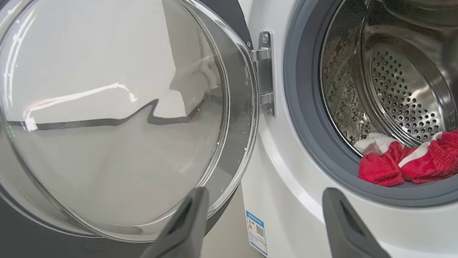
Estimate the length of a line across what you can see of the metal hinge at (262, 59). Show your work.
True size: about 12.3 cm
Edges: (261, 33), (264, 107)
Size in pixels = sqrt((264 - 261)^2 + (107 - 33)^2) = 74 px
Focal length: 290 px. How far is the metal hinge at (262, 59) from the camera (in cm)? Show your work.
Distance from the camera = focal length * true size / size in pixels = 290 * 12.3 / 74 = 48.2 cm
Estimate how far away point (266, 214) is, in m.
0.617
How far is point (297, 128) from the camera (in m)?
0.486
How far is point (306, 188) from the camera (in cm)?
51.3
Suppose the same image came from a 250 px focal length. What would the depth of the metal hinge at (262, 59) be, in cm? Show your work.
Distance from the camera = focal length * true size / size in pixels = 250 * 12.3 / 74 = 41.6 cm
